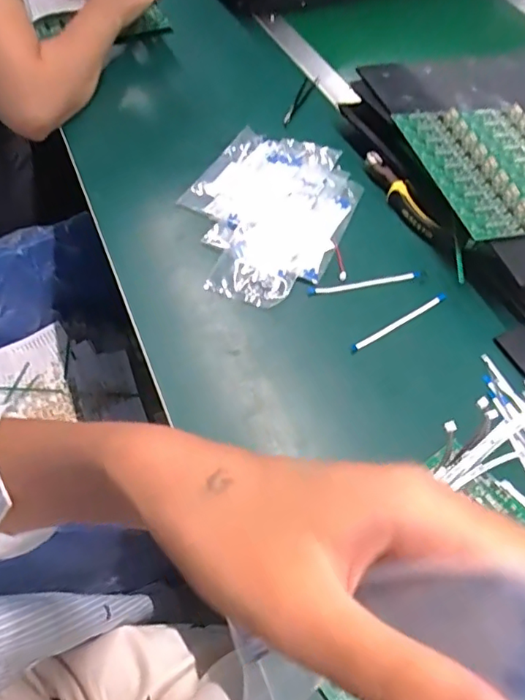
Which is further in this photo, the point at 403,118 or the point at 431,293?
the point at 403,118

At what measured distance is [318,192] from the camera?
22.79 inches

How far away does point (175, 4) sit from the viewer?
82.6 cm

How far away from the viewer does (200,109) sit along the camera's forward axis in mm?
753

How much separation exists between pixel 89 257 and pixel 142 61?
0.933 ft

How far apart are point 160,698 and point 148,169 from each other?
0.584 m

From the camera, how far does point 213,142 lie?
727mm

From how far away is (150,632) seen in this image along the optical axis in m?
0.473

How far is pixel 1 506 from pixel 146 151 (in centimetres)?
57.1

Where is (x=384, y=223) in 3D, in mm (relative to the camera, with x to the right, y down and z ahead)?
(132, -137, 572)

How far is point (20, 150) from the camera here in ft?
2.565

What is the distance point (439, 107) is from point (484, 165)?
112mm

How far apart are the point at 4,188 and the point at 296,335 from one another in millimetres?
612

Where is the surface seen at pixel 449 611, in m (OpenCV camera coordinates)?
(0.045, 0.062, 0.127)

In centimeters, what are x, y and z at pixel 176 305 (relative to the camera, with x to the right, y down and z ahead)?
(-8.2, -4.3, 50.4)

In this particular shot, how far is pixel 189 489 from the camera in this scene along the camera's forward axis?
0.490 ft

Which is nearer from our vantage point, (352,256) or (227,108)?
(352,256)

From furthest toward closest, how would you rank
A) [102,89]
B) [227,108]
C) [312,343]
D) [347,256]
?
[227,108] > [102,89] > [347,256] > [312,343]

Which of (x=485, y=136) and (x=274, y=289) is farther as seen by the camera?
(x=485, y=136)

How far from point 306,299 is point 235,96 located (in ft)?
1.363

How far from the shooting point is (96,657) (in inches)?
17.30

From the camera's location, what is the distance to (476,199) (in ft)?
1.688

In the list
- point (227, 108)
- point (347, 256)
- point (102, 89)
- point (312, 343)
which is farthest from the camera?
point (227, 108)
